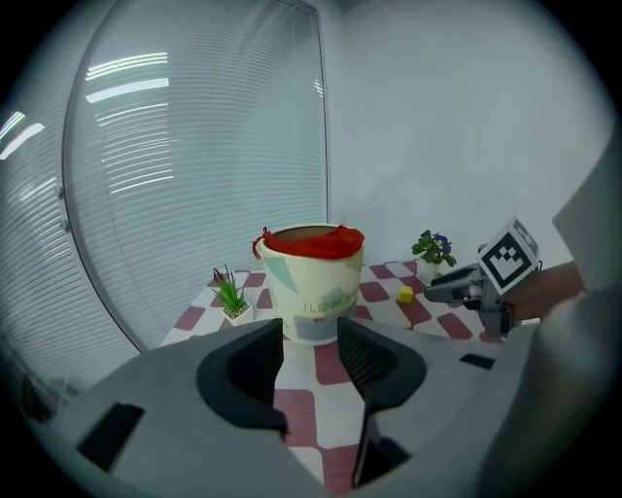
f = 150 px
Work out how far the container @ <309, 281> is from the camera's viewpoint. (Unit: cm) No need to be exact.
~18 cm

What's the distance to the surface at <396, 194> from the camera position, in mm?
~757 mm

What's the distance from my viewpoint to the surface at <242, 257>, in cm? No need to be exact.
~58 cm

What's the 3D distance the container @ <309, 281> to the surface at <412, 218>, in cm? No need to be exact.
~82 cm

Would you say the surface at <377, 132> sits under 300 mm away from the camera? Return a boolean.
false

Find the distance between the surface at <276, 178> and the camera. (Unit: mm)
~584 mm

